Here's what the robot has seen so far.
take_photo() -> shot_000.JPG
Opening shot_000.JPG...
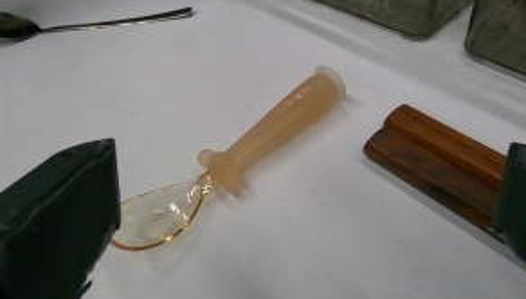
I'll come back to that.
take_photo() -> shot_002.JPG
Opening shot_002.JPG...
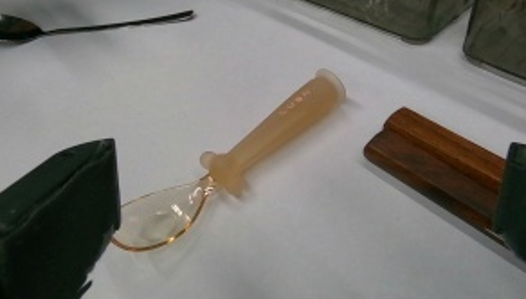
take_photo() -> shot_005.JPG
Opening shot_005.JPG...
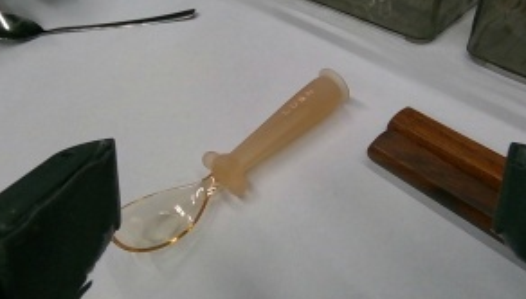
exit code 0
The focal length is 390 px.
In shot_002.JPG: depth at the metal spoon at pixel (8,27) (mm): 311
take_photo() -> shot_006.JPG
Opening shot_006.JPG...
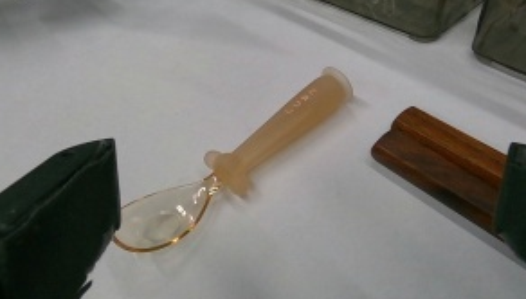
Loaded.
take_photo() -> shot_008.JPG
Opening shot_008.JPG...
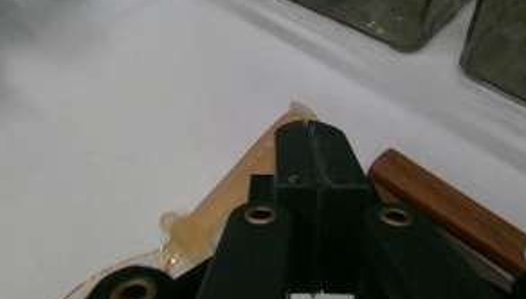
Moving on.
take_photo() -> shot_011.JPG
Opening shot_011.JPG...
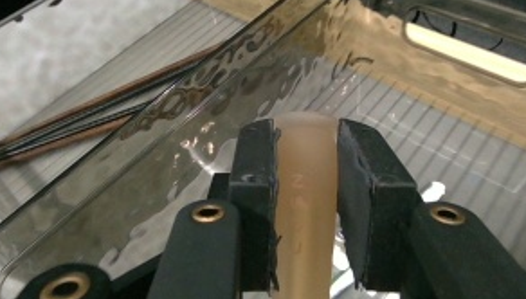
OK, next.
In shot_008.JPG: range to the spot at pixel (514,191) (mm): 148
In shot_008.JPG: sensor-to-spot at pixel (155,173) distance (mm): 189
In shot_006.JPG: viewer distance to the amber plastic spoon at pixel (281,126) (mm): 186
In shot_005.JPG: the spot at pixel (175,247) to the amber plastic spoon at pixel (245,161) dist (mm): 49
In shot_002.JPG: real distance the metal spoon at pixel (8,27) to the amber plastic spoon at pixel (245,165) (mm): 258
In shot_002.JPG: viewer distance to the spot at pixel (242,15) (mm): 284
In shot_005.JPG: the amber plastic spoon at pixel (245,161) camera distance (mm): 184
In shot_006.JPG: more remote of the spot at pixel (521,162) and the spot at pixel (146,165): spot at pixel (146,165)
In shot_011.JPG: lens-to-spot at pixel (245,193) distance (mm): 71
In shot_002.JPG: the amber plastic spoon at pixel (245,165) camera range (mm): 185
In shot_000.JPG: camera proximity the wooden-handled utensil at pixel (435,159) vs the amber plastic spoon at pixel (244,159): wooden-handled utensil
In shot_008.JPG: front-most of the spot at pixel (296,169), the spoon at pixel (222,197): spot at pixel (296,169)
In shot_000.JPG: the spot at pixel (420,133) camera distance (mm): 165
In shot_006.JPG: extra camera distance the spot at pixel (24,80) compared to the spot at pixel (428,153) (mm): 110
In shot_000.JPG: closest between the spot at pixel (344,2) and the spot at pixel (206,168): spot at pixel (206,168)
